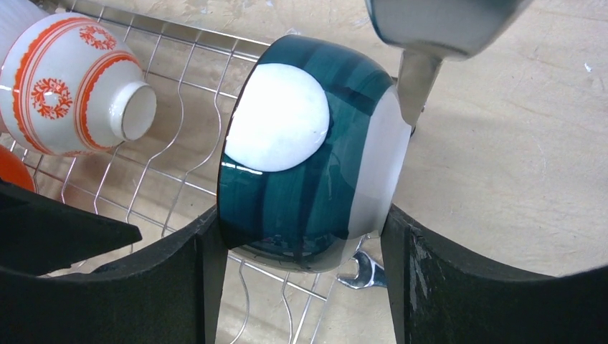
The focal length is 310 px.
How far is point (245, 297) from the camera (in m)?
0.28
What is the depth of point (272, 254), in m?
0.12
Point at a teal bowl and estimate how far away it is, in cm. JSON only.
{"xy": [317, 135], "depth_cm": 10.6}
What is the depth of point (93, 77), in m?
0.22
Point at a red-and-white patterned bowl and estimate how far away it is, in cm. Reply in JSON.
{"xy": [79, 97], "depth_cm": 21.5}
